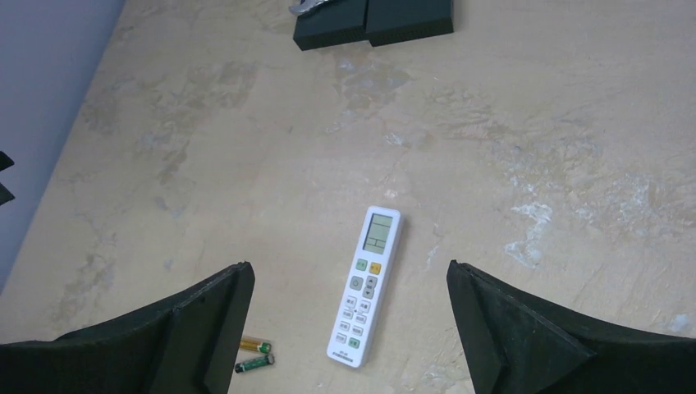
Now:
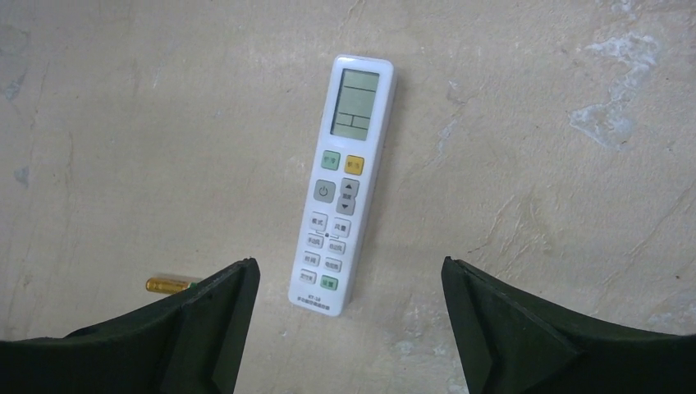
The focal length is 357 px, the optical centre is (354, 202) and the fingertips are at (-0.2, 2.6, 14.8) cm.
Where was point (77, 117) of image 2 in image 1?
[211, 231]
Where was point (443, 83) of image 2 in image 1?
[431, 224]
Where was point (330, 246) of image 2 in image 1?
[356, 318]
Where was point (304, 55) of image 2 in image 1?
[352, 204]
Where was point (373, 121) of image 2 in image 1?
[388, 243]
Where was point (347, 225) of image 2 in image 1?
[368, 305]
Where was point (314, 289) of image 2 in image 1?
[344, 347]
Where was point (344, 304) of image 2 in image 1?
[362, 360]
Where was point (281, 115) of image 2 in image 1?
[334, 237]
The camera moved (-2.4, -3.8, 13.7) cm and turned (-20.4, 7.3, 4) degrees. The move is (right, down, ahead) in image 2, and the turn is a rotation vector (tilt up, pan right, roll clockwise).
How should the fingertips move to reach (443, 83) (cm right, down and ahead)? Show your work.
In image 1: (431, 224)
Lens distortion: small
Corrected for the turn = (431, 224) rotated by (20.4, -7.3, -4) degrees = (383, 90)
Disparity in x = 383 - 443 = -60 px
Pixels from centre = 383 - 354 = 29 px
Depth = (focal length × move right - pixels from centre × move ahead) / disparity = (357 × (-2.4) - 29 × 13.7) / (-60) = (-856.8 - 397.3) / (-60) = -1254.1 / (-60) = 20.9 cm
Right of the camera = (x - centre x) × depth / focal length = (443 - 354) × 20.9 / 357 = 5.2 cm
Down from the camera = (y - centre y) × depth / focal length = (83 - 202) × 20.9 / 357 = -7.0 cm
From the fingertips = (right, down, depth) - fingertips = (5.2, -7.0, 20.9) - (-0.2, 2.6, 14.8) = (5.4, -9.6, 6.1) cm
Would the fingertips close on that exact spot? no
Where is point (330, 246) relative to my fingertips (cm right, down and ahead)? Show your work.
In image 1: (356, 318)
Lens distortion: small
Corrected for the turn = (356, 318) rotated by (20.4, -7.3, -4) degrees = (314, 188)
Disparity in y = 188 - 246 = -58 px
Pixels from centre = 188 - 202 = -14 px
Depth = (focal length × move down - pixels from centre × move ahead) / disparity = (357 × (-3.8) - (-14) × 13.7) / (-58) = (-1356.6 - (-191.8)) / (-58) = -1164.8 / (-58) = 20.1 cm
Right of the camera = (x - centre x) × depth / focal length = (330 - 354) × 20.1 / 357 = -1.4 cm
Down from the camera = (y - centre y) × depth / focal length = (246 - 202) × 20.1 / 357 = 2.5 cm
From the fingertips = (right, down, depth) - fingertips = (-1.4, 2.5, 20.1) - (-0.2, 2.6, 14.8) = (-1.2, -0.1, 5.3) cm
Would the fingertips close on that exact spot? no
